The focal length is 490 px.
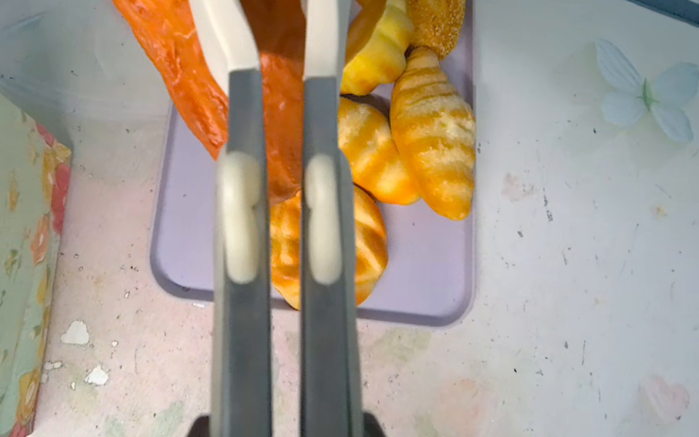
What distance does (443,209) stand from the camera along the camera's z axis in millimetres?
408

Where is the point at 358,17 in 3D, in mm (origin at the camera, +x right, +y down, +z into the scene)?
(7, -161, 411)

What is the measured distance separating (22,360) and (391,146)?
308 millimetres

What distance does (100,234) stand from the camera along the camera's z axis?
39.0 centimetres

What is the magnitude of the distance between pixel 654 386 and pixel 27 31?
60.5 centimetres

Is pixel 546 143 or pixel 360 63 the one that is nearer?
pixel 360 63

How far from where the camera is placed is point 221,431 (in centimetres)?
7.2

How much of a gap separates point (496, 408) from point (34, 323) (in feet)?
1.184

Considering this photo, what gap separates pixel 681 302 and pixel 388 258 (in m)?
0.260

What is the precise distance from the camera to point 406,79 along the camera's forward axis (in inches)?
16.22

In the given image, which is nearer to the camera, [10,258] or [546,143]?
[10,258]

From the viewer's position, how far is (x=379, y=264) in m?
0.406

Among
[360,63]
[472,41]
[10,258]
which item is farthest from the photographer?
[472,41]

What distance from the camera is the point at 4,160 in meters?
0.256

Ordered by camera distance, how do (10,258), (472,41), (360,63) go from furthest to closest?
(472,41) > (360,63) > (10,258)

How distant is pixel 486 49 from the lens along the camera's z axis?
48.6cm

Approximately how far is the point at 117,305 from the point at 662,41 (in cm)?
56.6

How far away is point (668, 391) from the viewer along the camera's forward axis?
47.0cm

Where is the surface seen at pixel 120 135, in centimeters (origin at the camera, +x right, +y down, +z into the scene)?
(-20.3, -6.7, 40.7)

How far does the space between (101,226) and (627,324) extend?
0.453 meters

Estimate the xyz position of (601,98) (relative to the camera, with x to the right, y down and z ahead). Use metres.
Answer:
(0.237, -0.111, 0.503)

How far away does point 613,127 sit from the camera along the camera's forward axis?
19.74 inches

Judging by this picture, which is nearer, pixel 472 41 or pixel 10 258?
pixel 10 258
